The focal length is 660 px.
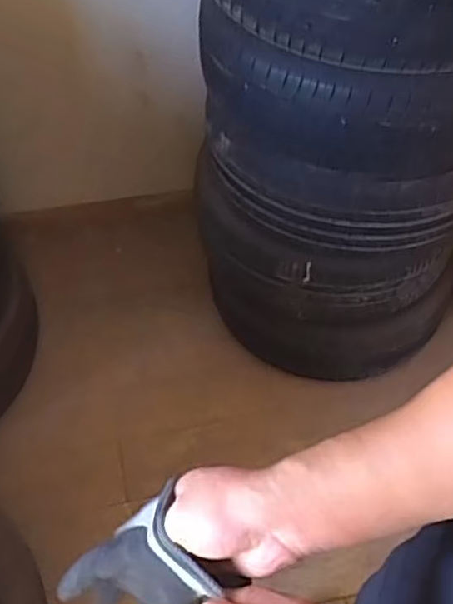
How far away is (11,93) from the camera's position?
1613 mm

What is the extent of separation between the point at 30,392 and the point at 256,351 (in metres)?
0.56

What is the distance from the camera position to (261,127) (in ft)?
3.88

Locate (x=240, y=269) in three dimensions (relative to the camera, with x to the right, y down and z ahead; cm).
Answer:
(3.1, -7.3, 146.0)

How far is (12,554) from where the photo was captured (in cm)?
127.9

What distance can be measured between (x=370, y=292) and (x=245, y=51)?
591 mm

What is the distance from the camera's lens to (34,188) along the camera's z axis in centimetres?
183.3

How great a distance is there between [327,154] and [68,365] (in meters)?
0.92

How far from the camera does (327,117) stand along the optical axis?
1107 millimetres

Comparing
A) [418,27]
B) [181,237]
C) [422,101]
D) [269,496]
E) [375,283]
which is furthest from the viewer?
[181,237]

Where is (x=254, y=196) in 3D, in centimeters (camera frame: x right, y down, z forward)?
(5.6, -20.9, 129.4)

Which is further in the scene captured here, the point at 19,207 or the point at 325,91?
the point at 19,207

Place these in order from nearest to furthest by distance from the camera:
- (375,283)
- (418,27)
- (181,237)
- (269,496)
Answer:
1. (269,496)
2. (418,27)
3. (375,283)
4. (181,237)

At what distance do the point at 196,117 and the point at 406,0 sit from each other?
87.8 centimetres

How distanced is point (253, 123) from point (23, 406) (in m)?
0.88

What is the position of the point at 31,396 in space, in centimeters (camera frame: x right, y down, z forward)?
(-47.3, 22.7, 163.7)

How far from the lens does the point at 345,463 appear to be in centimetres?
43.8

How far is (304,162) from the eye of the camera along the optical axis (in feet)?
3.90

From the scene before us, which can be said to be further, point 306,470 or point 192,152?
point 192,152

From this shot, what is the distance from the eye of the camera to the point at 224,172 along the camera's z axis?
1.36 m

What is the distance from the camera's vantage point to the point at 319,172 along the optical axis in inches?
47.02

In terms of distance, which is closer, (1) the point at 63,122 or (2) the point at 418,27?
(2) the point at 418,27

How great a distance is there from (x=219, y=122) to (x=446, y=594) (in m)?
1.04
